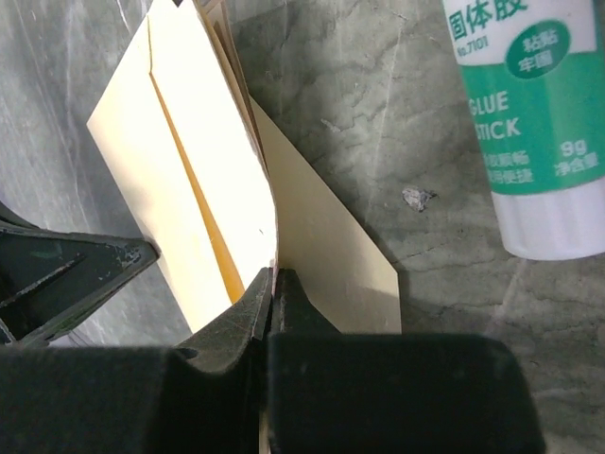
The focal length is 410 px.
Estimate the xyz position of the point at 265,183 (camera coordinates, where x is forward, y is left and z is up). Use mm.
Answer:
(128, 12, 14)

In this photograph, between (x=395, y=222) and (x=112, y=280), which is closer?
(x=395, y=222)

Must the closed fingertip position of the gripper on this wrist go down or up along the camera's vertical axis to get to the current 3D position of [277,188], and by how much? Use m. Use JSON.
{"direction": "up", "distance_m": 0.030}

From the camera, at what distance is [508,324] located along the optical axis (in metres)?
0.10

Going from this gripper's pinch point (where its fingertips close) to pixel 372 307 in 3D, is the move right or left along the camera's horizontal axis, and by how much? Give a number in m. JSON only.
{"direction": "right", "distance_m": 0.029}

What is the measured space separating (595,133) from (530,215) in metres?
0.01

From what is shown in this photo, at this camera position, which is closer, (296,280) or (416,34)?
(416,34)

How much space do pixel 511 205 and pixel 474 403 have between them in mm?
47

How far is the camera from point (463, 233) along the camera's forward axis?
0.10 meters

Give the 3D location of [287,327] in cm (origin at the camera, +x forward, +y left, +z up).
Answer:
(8.8, 0.3, -2.1)

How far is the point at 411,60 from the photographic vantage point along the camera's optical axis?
0.290ft

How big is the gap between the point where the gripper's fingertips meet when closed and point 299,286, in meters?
0.03

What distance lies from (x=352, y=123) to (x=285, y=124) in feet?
0.08

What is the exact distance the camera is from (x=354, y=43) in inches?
3.79

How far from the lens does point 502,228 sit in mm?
73

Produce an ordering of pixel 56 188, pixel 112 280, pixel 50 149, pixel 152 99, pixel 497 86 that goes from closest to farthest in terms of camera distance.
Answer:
pixel 497 86
pixel 152 99
pixel 112 280
pixel 50 149
pixel 56 188

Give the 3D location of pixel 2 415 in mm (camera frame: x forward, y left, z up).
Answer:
(30, 22, -14)

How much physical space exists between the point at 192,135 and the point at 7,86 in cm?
26.3

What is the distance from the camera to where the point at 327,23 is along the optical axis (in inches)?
3.90

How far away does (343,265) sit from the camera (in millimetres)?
126

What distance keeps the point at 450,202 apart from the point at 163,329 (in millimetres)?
252

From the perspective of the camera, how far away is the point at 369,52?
95 millimetres

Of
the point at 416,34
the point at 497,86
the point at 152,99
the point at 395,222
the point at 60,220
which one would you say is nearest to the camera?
the point at 497,86

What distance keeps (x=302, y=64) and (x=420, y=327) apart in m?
0.08

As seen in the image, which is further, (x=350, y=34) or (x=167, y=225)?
(x=167, y=225)

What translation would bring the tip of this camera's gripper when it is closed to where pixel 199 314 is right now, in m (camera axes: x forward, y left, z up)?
(0.075, 0.048, -0.030)

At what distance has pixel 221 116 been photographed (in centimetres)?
13.4
